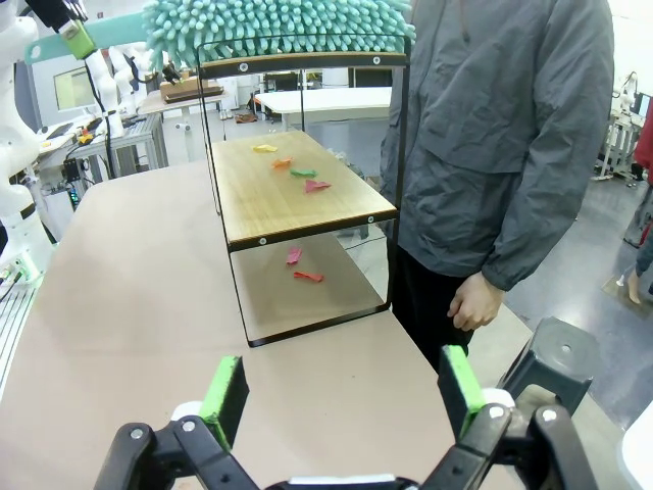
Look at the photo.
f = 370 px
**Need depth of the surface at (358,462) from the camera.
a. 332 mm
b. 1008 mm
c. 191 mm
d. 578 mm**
a

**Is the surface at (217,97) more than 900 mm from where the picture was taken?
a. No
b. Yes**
b

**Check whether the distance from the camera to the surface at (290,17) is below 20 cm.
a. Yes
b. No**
b

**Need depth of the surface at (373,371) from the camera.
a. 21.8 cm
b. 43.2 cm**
b

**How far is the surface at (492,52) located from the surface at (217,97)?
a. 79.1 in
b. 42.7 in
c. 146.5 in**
a

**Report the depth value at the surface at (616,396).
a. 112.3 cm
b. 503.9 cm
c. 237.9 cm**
a

